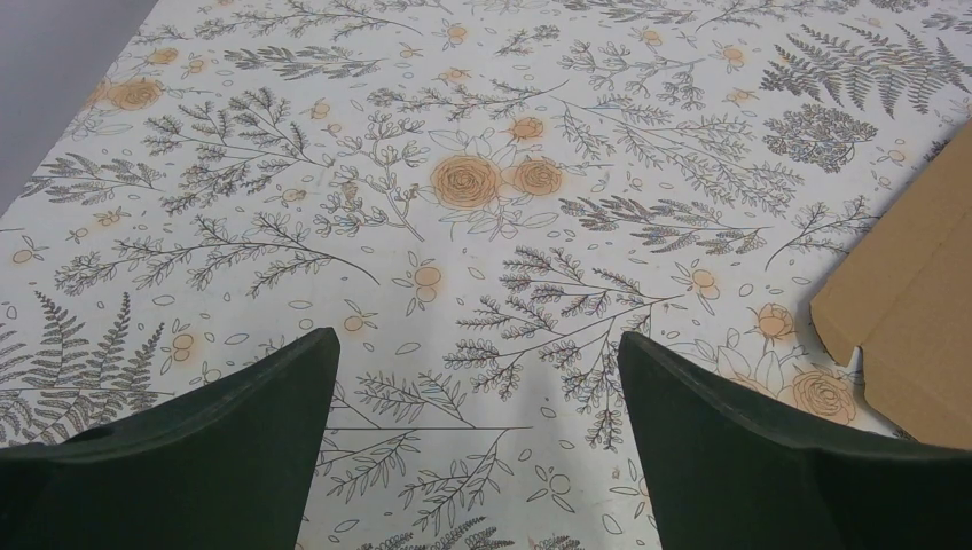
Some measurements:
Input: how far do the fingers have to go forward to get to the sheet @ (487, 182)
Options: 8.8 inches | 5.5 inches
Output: 5.5 inches
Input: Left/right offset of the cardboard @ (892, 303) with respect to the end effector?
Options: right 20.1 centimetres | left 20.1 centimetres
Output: right 20.1 centimetres
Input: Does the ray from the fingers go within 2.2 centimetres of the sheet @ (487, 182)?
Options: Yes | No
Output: No
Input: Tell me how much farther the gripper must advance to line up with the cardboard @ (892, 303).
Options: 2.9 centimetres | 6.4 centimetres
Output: 6.4 centimetres
